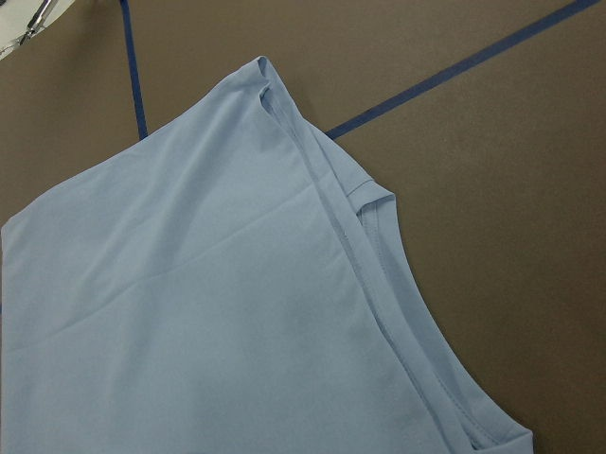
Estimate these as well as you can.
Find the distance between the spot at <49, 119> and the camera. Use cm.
51.6 cm.
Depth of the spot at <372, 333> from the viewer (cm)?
27.6 cm.
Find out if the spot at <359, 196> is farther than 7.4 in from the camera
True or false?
True.
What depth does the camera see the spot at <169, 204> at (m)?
0.387 m.
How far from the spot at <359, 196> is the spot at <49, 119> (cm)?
40.9 cm.
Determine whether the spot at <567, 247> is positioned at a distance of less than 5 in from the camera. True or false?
False.
